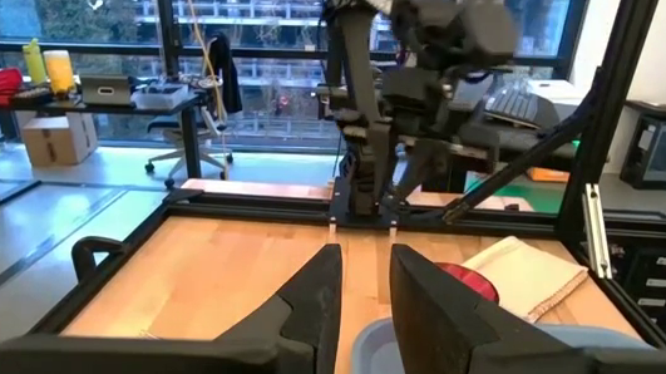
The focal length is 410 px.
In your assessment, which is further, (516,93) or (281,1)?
(281,1)

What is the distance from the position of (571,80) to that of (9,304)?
391.9 cm

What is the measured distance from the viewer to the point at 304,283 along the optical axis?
0.079 metres

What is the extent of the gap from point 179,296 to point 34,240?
84.89 inches

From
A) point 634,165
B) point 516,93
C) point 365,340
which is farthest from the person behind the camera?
point 634,165

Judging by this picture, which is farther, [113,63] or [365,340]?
[113,63]

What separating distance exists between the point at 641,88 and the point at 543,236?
2.995 metres

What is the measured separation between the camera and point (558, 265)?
0.630 m

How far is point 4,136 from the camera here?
3451 mm

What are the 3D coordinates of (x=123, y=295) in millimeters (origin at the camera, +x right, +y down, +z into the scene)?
(-287, 148, 545)

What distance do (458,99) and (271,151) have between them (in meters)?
2.499

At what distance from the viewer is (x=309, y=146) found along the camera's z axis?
3.484m

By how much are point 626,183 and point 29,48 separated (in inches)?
159.84

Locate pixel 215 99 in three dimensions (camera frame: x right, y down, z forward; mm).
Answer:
(-747, -551, 2553)

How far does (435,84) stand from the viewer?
0.449m

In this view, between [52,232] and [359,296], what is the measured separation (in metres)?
2.326

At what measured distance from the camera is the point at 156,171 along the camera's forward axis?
3.034 metres

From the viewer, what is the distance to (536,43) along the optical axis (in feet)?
11.053

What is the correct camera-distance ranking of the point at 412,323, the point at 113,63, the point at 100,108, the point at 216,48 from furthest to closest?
the point at 113,63
the point at 216,48
the point at 100,108
the point at 412,323

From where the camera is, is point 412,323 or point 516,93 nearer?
point 412,323

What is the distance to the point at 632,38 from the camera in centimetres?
57.8

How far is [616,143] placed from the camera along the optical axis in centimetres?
315.5

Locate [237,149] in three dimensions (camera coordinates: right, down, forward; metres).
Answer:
(-0.809, -0.313, 3.427)
